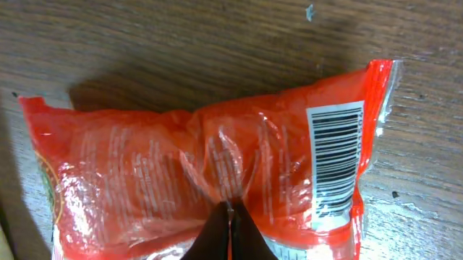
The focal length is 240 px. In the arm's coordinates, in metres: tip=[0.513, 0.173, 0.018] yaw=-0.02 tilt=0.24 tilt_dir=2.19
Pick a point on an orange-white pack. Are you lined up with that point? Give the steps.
Orange-white pack: pixel (142, 167)
Where the gripper would land: (236, 185)
Offset right in the image ≈ -0.035 m
Offset up in the image ≈ 0.019 m
Image right, in the arm's axes = (cos(yaw), sin(yaw)) = (cos(-0.02), sin(-0.02)) = (1.000, -0.020)
Image up, in the arm's axes = (-sin(yaw), cos(yaw)) = (0.020, 1.000)
Move = offset right · image right + offset up · image up = -0.035 · (1.000, -0.020) + 0.019 · (0.020, 1.000) = (-0.035, 0.020) m
Goal = tip + move = (0.513, 0.173) + (-0.035, 0.020) = (0.478, 0.193) m
Distance to move = √((-0.035)² + 0.020²) = 0.040 m
Lined up (within 0.02 m)? 0.040 ≥ 0.02, so no
